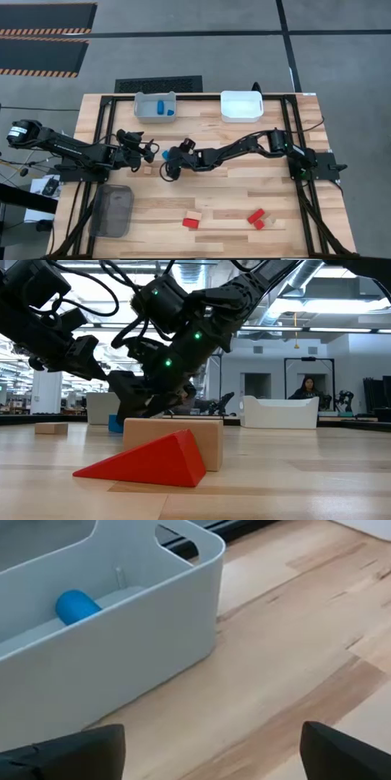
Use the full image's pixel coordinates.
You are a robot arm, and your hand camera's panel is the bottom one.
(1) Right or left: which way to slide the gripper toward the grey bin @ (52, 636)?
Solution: left
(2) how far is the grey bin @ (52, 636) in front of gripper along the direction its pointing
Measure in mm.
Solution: about 81mm
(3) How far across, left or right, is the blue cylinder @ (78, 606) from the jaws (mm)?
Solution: 93mm left
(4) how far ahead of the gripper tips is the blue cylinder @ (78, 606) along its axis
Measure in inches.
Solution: about 8.4in
